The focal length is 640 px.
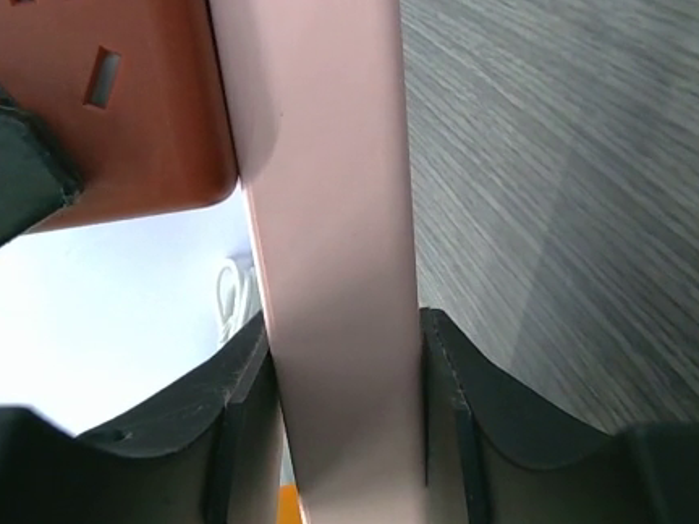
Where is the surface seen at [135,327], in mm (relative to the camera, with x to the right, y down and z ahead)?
(-203, 62, 609)

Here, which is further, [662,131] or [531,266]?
[531,266]

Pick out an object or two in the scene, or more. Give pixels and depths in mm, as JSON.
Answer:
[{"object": "single pink socket strip", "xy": [327, 175], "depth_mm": 99}]

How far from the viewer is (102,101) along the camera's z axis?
8.6 centimetres

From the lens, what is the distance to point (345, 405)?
0.119m

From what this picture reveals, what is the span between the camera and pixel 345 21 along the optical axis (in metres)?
0.088

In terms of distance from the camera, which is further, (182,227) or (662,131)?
(182,227)

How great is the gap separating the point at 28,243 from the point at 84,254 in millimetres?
44

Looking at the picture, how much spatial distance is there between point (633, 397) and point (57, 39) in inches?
4.51

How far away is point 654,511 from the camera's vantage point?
37 millimetres

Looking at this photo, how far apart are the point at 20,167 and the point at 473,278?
0.416 feet

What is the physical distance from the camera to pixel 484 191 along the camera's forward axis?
0.172 m

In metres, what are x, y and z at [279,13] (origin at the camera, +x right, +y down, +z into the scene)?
(-0.010, -0.035, 0.087)

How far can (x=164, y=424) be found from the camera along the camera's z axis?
7.5 centimetres

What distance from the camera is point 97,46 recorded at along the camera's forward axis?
8.1 cm

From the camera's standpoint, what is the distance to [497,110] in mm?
164

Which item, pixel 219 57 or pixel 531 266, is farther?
pixel 531 266

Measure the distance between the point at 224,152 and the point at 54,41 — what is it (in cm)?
2.7
